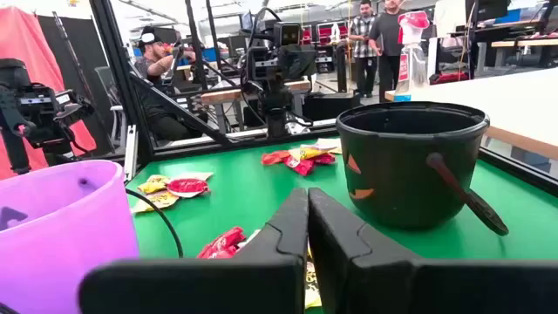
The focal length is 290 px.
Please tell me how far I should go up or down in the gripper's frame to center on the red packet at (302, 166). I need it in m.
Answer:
0.159 down
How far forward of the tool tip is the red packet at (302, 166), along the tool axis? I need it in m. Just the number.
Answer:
0.420
